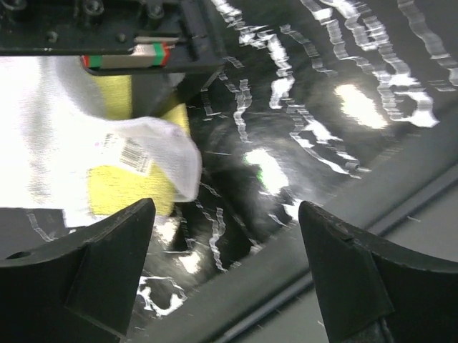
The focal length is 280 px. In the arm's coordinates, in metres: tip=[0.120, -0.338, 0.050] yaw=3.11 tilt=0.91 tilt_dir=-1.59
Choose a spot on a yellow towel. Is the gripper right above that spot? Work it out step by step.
Yellow towel: pixel (115, 187)
Where the gripper would land: (227, 205)
Gap right in the image: about -0.075 m
Gap up in the image: about 0.011 m
Image right, in the arm's axes = (cos(yaw), sin(yaw)) = (cos(3.11), sin(3.11)) = (-1.000, 0.032)
Image up, in the arm's axes = (-sin(yaw), cos(yaw)) = (-0.032, -1.000)
Move = gap right * image right + gap up * image up = -0.075 * (-1.000, 0.032) + 0.011 * (-0.032, -1.000) = (0.075, -0.013) m
New position = tip + move = (0.120, -0.338) + (0.075, -0.013) = (0.195, -0.351) m
Distance to move = sqrt(0.075^2 + (-0.013)^2) = 0.076 m
Lined up (within 0.02 m)? 0.076 >= 0.02, so no
